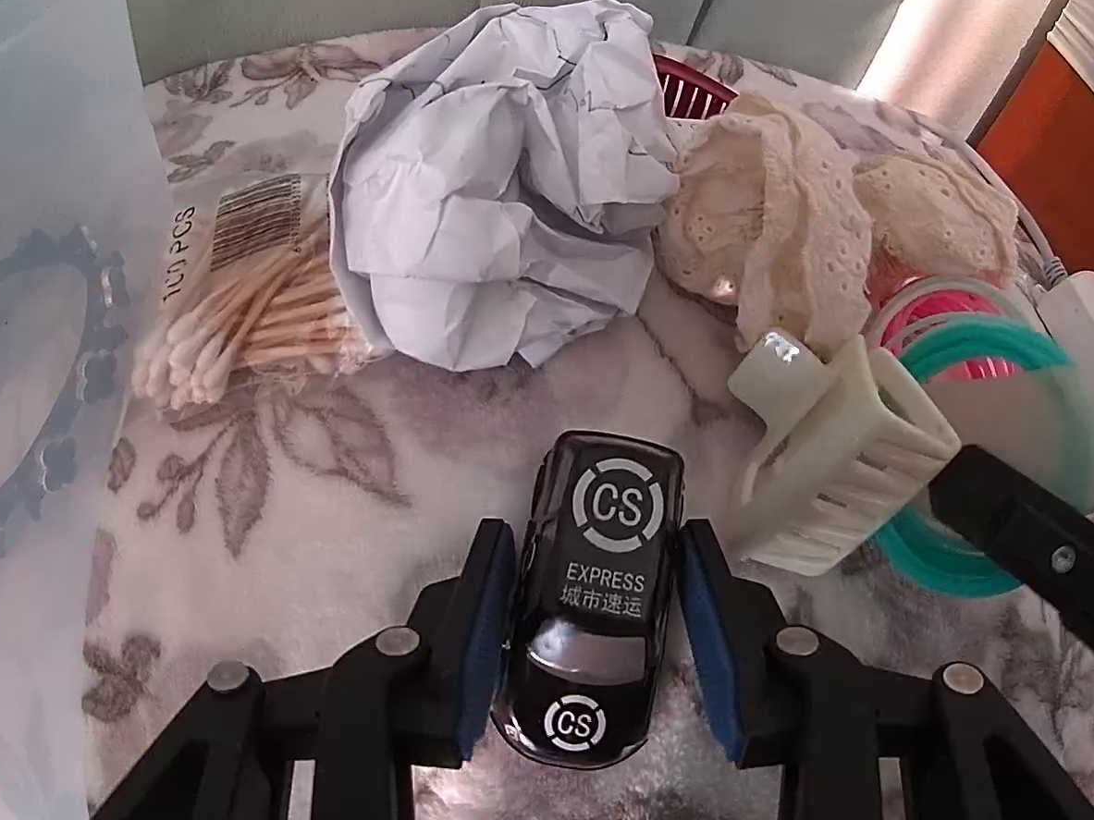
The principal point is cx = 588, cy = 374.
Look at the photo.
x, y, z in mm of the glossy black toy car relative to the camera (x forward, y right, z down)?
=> [101, 2, 37]
